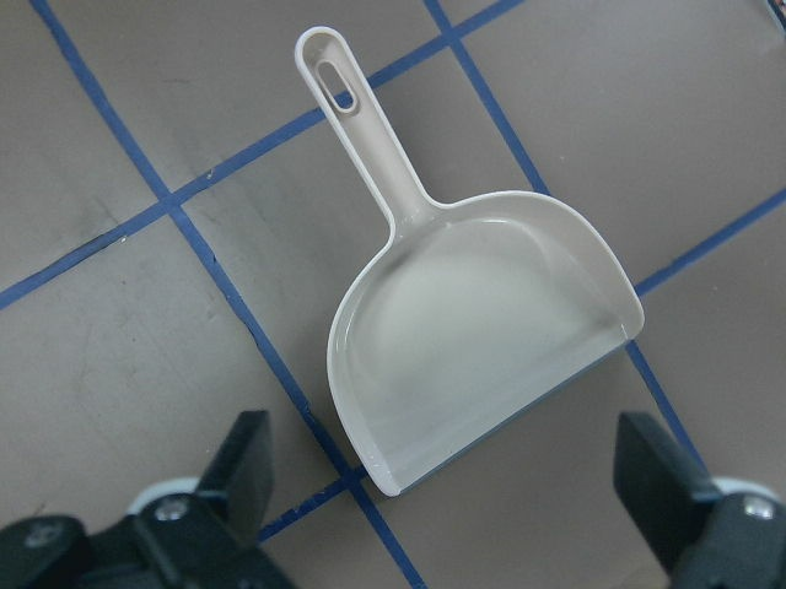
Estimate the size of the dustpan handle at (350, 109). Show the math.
Real size ~ 16.1 cm
Endpoints: (308, 30), (414, 225)
Size in the image = sqrt((414 - 308)**2 + (225 - 30)**2) = 222 px
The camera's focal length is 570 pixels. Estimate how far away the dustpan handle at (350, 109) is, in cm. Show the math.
Depth = focal length * real size / size in the image = 570 * 16.1 / 222 = 41.3 cm
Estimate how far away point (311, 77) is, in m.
0.412
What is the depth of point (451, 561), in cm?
42.5
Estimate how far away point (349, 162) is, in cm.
42.6
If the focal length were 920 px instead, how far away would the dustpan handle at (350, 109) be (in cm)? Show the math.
Depth = focal length * real size / size in the image = 920 * 16.1 / 222 = 66.7 cm
